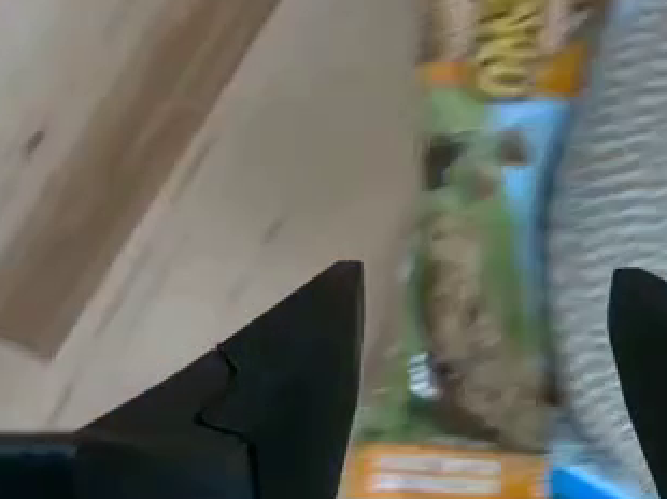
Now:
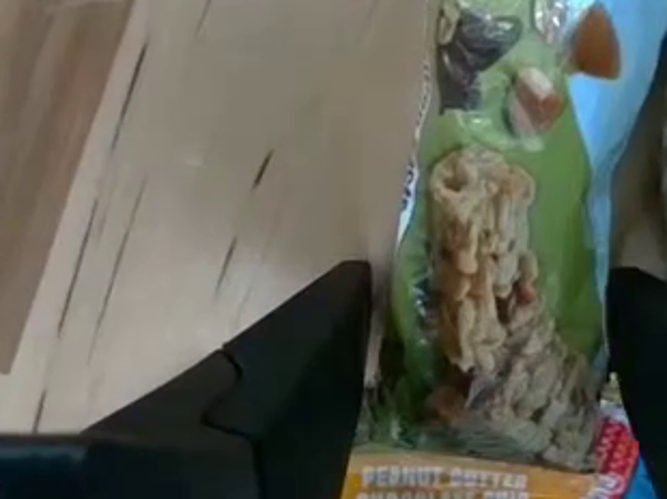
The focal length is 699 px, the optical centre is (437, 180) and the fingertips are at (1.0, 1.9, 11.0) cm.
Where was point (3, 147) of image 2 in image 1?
[97, 192]
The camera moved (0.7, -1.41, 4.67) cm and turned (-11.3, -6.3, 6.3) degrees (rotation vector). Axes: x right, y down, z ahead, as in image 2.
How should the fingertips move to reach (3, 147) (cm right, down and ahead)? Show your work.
Same point in image 1: (97, 192)
Lens distortion: small
Corrected for the turn = (97, 192) rotated by (11.3, 6.3, -6.3) degrees = (180, 88)
Shift in x = 180 - 3 = 177 px
Pixels from centre = 180 - 437 = -257 px
Depth = (focal length · move right - pixels from centre · move ahead) / shift = (699 · 0.7 - (-257) · 4.67) / 177 = (489.3 - (-1200.19)) / 177 = 1689.49 / 177 = 9.5 cm
Right of the camera = (x - centre x) · depth / focal length = (3 - 437) · 9.5 / 699 = -5.9 cm
Down from the camera = (y - centre y) · depth / focal length = (147 - 180) · 9.5 / 699 = -0.4 cm
From the fingertips = (right, down, depth) - fingertips = (-5.9, -0.4, 9.5) - (1.0, 1.9, 11.0) = (-6.9, -2.3, -1.5) cm
Between the fingers? no
